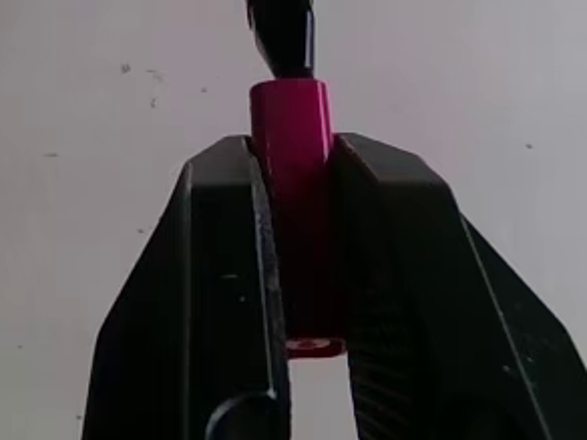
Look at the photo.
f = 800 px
nearer of the surface at column 407, row 310 and the surface at column 15, row 103	the surface at column 407, row 310
camera-to-surface at column 507, row 268 distance	74mm
estimated depth of the surface at column 1, row 75	163mm
range the surface at column 1, row 75 to the surface at column 15, row 103	7mm
closest between the surface at column 370, row 207 and the surface at column 284, row 23	the surface at column 370, row 207
camera range to the surface at column 212, row 270	69mm
